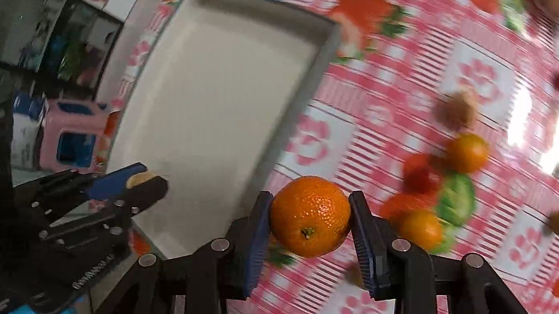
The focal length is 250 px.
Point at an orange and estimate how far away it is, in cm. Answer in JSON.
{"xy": [311, 210], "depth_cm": 9.5}
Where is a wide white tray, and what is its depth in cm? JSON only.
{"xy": [235, 65], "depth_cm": 24.6}
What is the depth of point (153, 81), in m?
0.27
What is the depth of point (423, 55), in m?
0.20
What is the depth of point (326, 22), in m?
0.20
